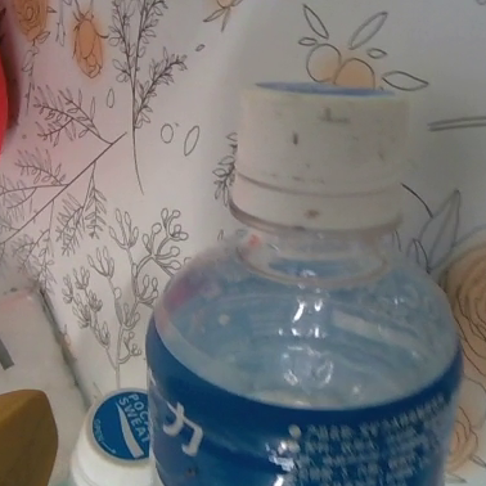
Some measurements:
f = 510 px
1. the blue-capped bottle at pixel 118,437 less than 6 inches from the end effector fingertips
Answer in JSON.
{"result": true}
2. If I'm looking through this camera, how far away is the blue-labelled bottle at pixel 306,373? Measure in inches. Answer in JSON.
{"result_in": 3}
